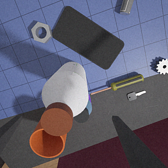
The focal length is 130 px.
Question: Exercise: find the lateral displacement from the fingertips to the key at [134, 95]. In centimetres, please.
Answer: right: 15.4 centimetres

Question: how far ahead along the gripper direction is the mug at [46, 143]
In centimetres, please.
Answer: 14.1 centimetres

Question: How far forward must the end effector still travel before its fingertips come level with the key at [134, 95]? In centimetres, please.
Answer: 20.4 centimetres

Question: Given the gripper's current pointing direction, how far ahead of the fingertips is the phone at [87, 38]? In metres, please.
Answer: 0.204 metres

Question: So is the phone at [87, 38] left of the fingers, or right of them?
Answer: right

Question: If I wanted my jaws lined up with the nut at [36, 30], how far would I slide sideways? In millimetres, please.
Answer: left: 81 millimetres

